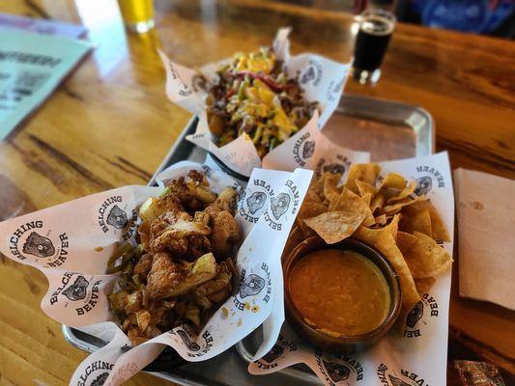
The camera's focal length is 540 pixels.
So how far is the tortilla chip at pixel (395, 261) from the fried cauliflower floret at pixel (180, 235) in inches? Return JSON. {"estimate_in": 8.3}
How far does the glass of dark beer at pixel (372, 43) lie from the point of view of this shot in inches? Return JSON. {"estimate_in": 31.1}
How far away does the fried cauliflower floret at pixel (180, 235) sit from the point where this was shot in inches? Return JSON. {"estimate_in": 19.5}
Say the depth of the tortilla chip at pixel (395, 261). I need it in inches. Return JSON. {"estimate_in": 20.8}
